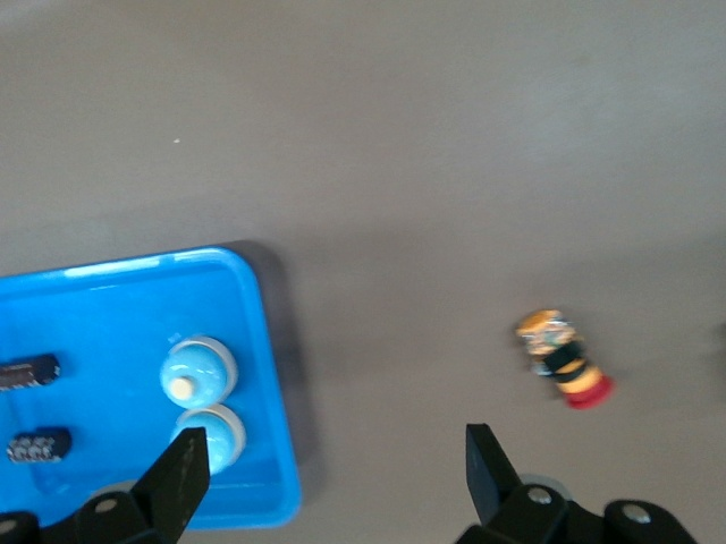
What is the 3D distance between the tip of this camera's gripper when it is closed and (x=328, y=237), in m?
0.226

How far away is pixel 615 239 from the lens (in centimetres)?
33.8

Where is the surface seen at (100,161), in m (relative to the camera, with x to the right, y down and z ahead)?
(-0.235, -0.100, 0.385)

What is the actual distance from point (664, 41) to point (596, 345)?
0.230 meters

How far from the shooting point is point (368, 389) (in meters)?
0.393

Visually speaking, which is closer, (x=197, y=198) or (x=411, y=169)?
(x=411, y=169)

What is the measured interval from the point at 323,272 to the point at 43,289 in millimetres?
271

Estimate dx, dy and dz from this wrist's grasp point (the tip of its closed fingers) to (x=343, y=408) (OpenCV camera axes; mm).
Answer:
(-10, 63, 237)

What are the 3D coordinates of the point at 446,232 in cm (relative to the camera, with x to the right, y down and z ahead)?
(6.5, -3.3, 35.6)

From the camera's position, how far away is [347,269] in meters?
0.373

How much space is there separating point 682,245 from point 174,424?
0.471 metres

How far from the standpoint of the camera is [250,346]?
0.398 metres

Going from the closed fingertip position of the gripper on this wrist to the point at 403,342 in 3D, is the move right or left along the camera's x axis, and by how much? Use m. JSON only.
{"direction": "right", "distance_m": 0.043}

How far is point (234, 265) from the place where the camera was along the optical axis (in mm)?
351

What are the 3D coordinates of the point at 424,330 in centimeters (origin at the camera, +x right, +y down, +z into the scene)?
(5.0, 4.8, 37.5)

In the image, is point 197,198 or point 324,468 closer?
point 197,198

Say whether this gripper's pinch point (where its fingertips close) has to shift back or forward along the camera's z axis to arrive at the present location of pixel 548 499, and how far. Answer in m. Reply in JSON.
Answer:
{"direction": "back", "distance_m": 0.062}

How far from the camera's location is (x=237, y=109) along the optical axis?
360 millimetres

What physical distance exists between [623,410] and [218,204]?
385 mm

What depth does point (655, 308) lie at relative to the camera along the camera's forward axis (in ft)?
1.129

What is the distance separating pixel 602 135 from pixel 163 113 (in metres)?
0.352

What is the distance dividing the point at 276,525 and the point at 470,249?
1.000 ft

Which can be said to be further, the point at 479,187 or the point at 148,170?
the point at 148,170

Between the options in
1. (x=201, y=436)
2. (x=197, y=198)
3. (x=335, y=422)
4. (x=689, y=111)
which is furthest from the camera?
(x=335, y=422)

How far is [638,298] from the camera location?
0.345 meters

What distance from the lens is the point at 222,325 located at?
0.398 metres

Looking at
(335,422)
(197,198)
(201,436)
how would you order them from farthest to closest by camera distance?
1. (335,422)
2. (197,198)
3. (201,436)
